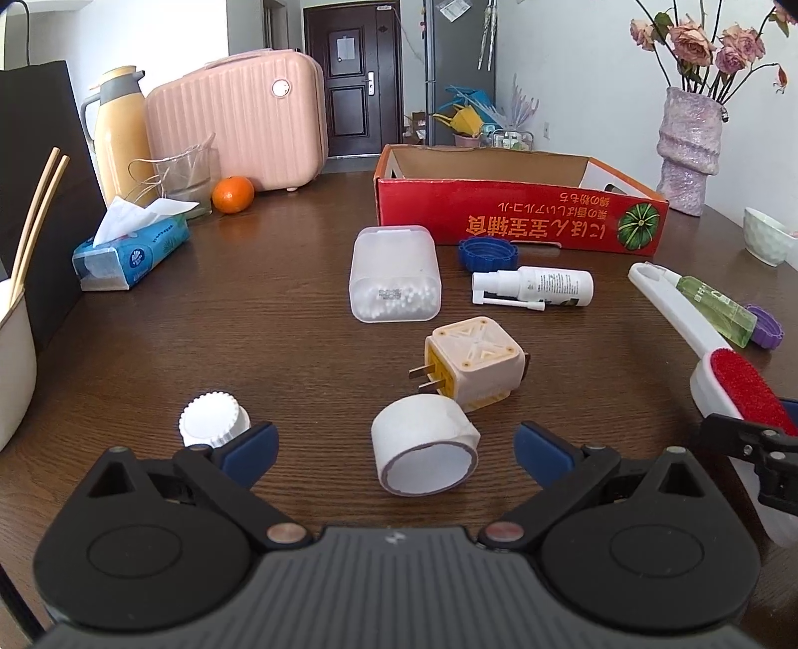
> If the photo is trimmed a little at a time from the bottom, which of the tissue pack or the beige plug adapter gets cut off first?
the beige plug adapter
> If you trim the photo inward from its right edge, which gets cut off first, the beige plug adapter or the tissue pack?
the beige plug adapter
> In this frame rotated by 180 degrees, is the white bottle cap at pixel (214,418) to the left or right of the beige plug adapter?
right
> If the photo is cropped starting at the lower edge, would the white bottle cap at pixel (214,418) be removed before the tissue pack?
yes
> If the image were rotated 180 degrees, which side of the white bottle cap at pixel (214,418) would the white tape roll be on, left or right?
left
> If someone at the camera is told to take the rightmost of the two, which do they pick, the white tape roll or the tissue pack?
the white tape roll
